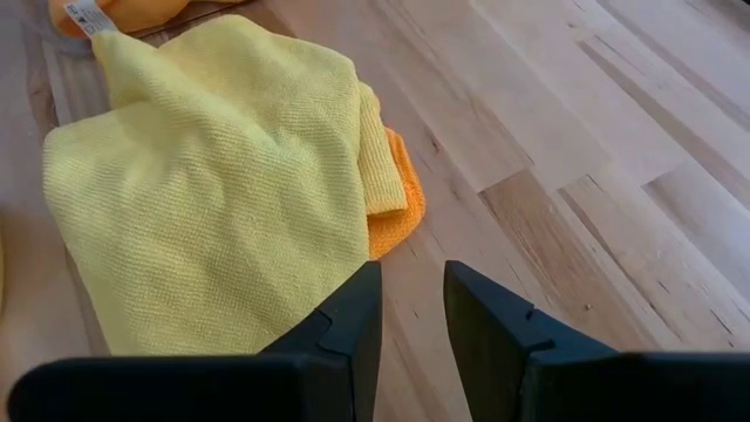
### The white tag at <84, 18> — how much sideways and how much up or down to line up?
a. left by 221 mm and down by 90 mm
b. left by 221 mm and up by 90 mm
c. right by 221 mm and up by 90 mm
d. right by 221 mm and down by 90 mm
b

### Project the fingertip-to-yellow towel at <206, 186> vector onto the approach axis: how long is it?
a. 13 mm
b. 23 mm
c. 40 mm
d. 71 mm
d

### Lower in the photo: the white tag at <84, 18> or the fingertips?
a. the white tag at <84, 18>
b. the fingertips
b

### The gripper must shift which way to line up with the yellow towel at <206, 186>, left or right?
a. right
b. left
b

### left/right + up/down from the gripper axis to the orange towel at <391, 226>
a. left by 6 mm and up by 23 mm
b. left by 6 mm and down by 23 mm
b

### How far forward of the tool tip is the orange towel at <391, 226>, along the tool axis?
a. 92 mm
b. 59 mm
a

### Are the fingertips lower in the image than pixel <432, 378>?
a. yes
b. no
b

